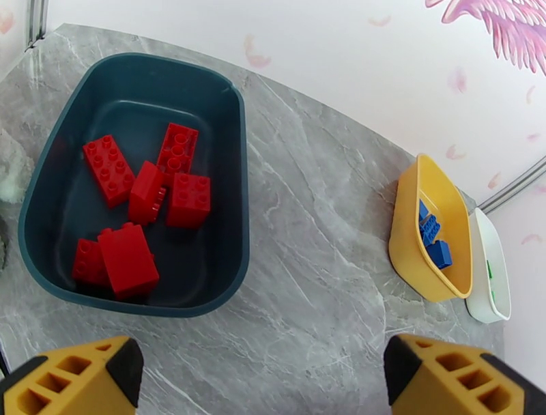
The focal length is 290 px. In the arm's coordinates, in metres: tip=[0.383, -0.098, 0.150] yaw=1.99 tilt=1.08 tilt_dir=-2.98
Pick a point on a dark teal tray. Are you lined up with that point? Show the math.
Dark teal tray: at (127, 98)
Where the gripper would land if lowered straight down: (186, 358)
Gap right in the picture ~ -0.110 m
Gap up in the picture ~ 0.246 m
Picture right, in the arm's axes = (cos(yaw), sin(yaw)) = (cos(1.99), sin(1.99)) = (-0.407, 0.913)
Picture up, in the arm's axes = (-sin(yaw), cos(yaw)) = (-0.913, -0.407)
Move = gap right * picture right + gap up * picture up = -0.110 * (-0.407, 0.913) + 0.246 * (-0.913, -0.407) = (-0.180, -0.201) m
Target = tip + move = (0.383, -0.098) + (-0.180, -0.201) = (0.203, -0.299) m
Distance to move = sqrt((-0.180)**2 + (-0.201)**2) = 0.270 m
Lined up (within 0.02 m)? 0.270 >= 0.02, so no
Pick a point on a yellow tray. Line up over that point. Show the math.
Yellow tray: at (442, 281)
Where the gripper would land if lowered straight down: (186, 358)
Gap right in the picture ~ 0.295 m
Gap up in the picture ~ 0.080 m
Picture right, in the arm's axes = (cos(yaw), sin(yaw)) = (cos(1.99), sin(1.99)) = (-0.407, 0.913)
Picture up, in the arm's axes = (-sin(yaw), cos(yaw)) = (-0.913, -0.407)
Move = gap right * picture right + gap up * picture up = 0.295 * (-0.407, 0.913) + 0.080 * (-0.913, -0.407) = (-0.193, 0.237) m
Target = tip + move = (0.383, -0.098) + (-0.193, 0.237) = (0.190, 0.139) m
Distance to move = sqrt((-0.193)**2 + 0.237**2) = 0.306 m
Lined up before the move (within 0.02 m)? 0.306 >= 0.02, so no
